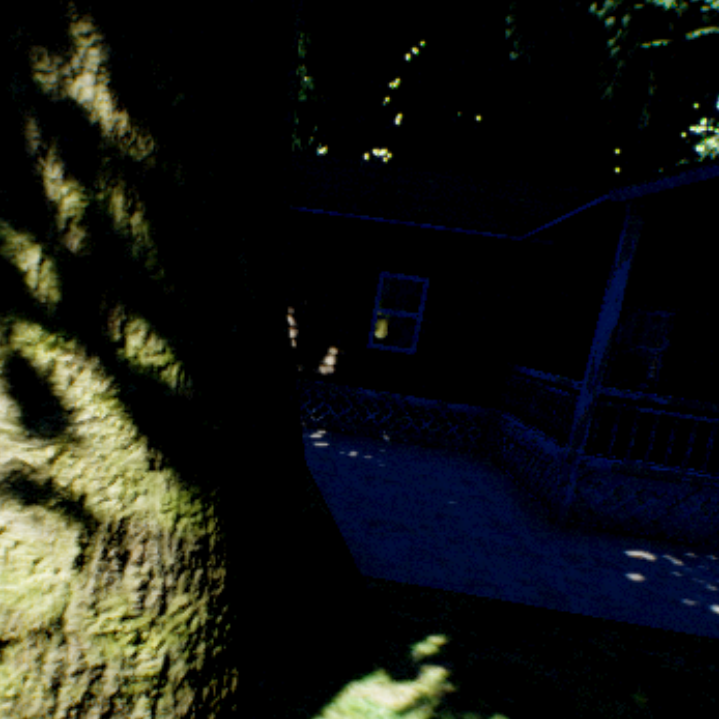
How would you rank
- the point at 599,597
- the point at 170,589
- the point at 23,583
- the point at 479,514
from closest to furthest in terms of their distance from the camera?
1. the point at 23,583
2. the point at 170,589
3. the point at 599,597
4. the point at 479,514

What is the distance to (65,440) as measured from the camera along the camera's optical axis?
275 cm

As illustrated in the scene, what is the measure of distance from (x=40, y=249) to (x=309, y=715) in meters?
3.11

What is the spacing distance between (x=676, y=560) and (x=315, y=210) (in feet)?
28.2

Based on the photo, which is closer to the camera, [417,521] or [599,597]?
[599,597]

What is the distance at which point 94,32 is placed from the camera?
291cm

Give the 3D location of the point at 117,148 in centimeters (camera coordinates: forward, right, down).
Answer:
(292, -106, -88)

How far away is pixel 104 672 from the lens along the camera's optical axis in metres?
2.73

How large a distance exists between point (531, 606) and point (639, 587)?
1.92 metres

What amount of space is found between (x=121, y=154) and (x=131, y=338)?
78 centimetres

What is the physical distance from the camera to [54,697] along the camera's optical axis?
8.59 feet

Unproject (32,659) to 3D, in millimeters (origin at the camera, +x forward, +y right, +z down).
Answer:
(2597, -1448, 1329)

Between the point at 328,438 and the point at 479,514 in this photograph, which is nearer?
the point at 479,514

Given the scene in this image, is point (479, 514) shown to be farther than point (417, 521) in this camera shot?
Yes

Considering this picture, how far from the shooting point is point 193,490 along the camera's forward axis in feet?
10.1

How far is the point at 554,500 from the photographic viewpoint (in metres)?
9.98

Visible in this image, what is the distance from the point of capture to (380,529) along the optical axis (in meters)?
8.14

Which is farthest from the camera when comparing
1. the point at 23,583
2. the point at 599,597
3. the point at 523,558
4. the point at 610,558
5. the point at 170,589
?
the point at 610,558

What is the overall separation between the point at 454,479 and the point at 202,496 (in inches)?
366

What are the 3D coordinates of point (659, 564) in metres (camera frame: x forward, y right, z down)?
(8.81, 3.81, 2.72)

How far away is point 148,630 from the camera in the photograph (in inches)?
112

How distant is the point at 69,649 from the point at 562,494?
8471 mm

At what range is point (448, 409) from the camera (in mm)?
14891
